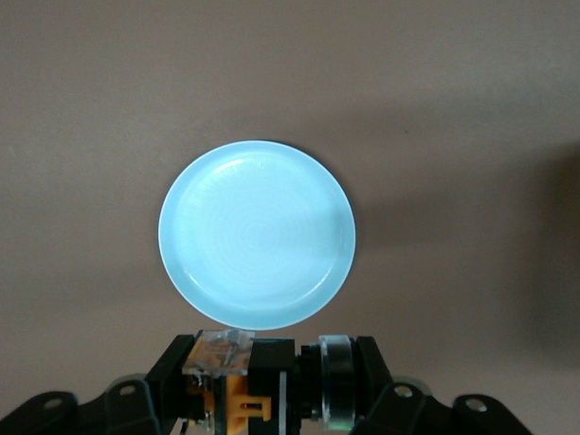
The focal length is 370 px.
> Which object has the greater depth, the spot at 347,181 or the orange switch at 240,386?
the spot at 347,181
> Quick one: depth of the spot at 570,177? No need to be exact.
about 353 mm
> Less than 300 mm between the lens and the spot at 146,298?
no
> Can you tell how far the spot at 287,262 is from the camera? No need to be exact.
about 365 mm
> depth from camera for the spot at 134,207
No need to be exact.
about 357 mm
